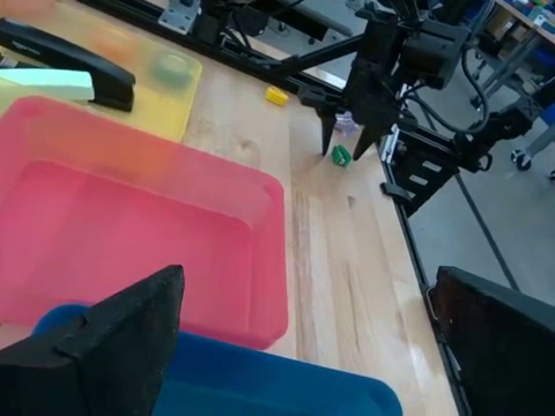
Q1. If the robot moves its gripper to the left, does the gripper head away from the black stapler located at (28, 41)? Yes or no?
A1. No.

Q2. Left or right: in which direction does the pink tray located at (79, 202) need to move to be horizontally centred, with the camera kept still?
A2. Right.

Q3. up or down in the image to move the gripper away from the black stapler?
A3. Down.

